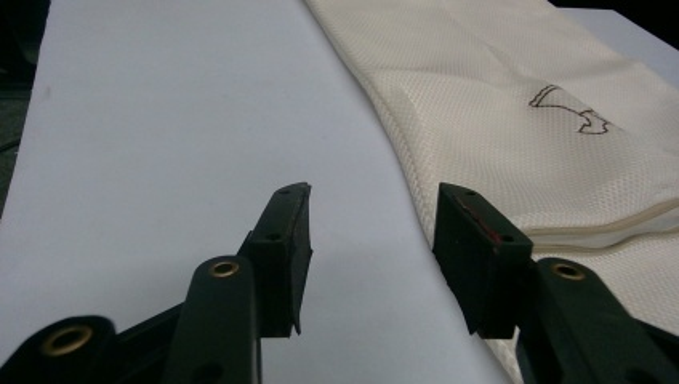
* **the spot at pixel <239, 229> depth:** 191 mm
* **the spot at pixel <545, 108> camera depth:** 312 mm
* **estimated 3D distance, the spot at pixel <164, 119> to the spot at pixel <380, 117>:** 154 mm
* **sensor-to-spot at pixel <164, 119> distance:** 229 mm
* **measured depth of the spot at pixel <380, 117>:** 270 mm
* **the spot at pixel <111, 282> vs the spot at pixel <210, 136> nearer camera:** The spot at pixel <111, 282>
* **est. distance the spot at pixel <642, 160> to the spot at pixel <210, 136>:** 315 mm
* **depth of the spot at pixel <642, 160>:** 260 mm
